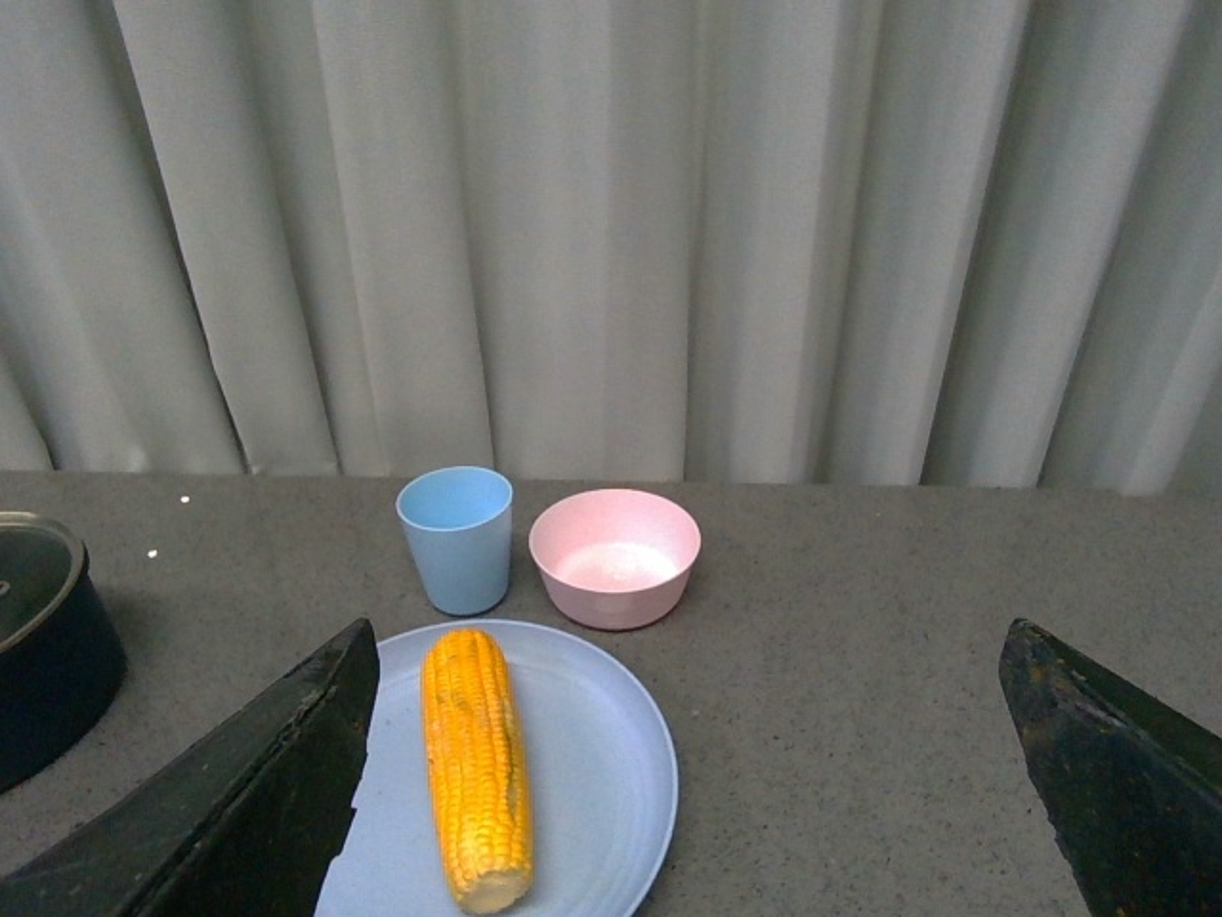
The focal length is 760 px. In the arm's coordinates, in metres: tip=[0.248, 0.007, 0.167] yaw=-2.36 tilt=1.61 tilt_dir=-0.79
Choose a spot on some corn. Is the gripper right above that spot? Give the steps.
Corn: at (472, 730)
Spot straight below the gripper: below the image
Gap right in the image ≈ -0.086 m
Gap up in the image ≈ 0.201 m
Image right, in the arm's axes = (cos(yaw), sin(yaw)) = (cos(-2.36), sin(-2.36)) = (-0.710, -0.704)
Image up, in the arm's axes = (-sin(yaw), cos(yaw)) = (0.704, -0.710)
Move = gap right * image right + gap up * image up = -0.086 * (-0.710, -0.704) + 0.201 * (0.704, -0.710) = (0.203, -0.082) m
Target = tip + move = (0.248, 0.007) + (0.203, -0.082) = (0.451, -0.075) m
Distance to move = sqrt(0.203^2 + (-0.082)^2) = 0.219 m
Lined up (within 0.02 m)? 0.219 >= 0.02, so no
